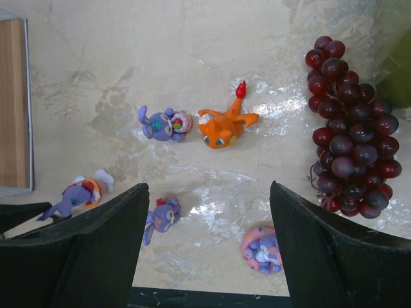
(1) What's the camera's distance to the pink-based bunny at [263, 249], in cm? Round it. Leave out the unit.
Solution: 29
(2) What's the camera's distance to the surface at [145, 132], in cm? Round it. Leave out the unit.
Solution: 28
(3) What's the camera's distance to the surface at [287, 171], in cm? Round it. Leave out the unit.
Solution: 32
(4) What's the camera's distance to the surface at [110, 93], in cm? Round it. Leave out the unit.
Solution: 39
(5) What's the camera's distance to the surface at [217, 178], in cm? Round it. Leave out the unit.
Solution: 35
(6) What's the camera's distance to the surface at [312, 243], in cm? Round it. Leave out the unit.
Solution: 9
